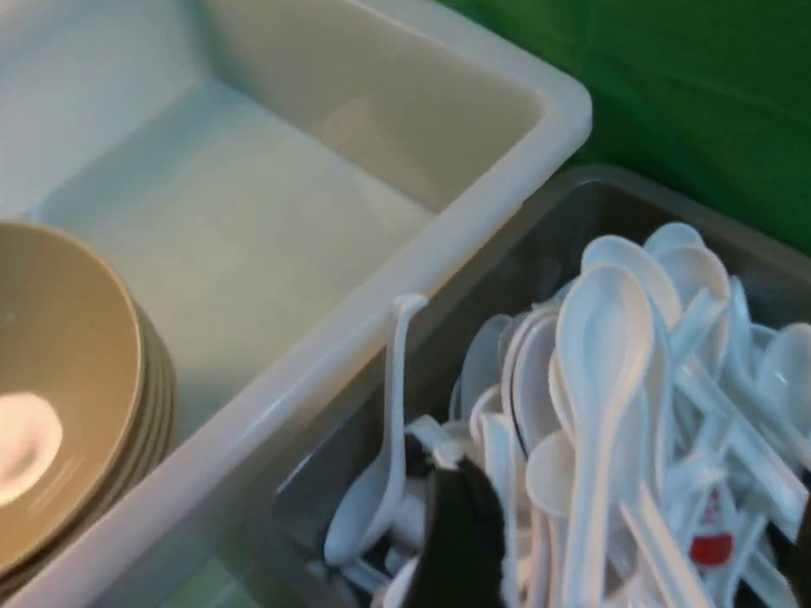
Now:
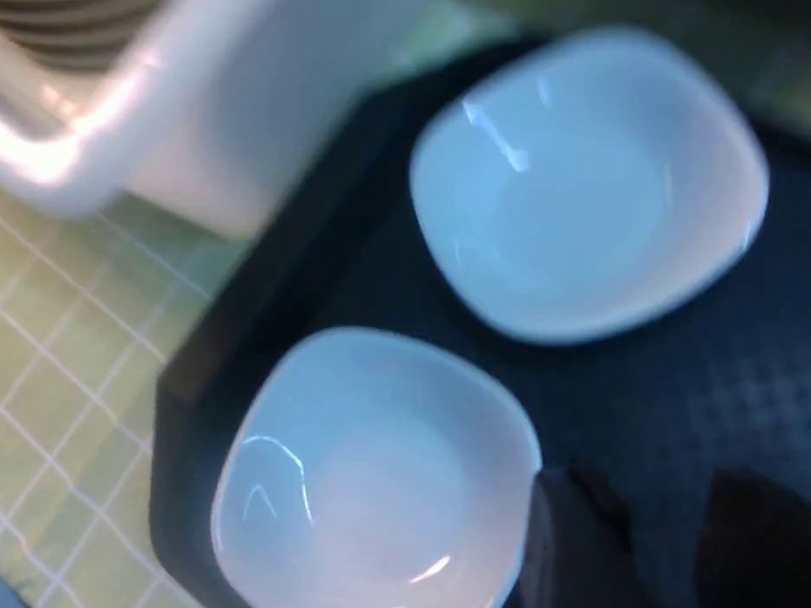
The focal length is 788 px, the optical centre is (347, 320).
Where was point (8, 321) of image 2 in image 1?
out of view
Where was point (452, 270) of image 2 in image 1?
out of view
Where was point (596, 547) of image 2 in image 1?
on the gripper
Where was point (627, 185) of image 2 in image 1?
out of view
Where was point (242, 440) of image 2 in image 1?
out of view
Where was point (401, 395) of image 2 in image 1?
out of view
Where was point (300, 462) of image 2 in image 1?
out of view
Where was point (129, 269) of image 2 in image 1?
out of view
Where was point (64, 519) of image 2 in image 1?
out of view
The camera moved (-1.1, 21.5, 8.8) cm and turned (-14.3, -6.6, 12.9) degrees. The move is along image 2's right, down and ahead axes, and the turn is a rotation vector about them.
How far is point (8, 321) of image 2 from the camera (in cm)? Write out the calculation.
Same point in image 1: out of view, so can't triangulate
Estimated depth ≈ 42.5 cm
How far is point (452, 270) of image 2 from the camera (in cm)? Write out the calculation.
Same point in image 1: out of view, so can't triangulate
Estimated depth ≈ 33.3 cm
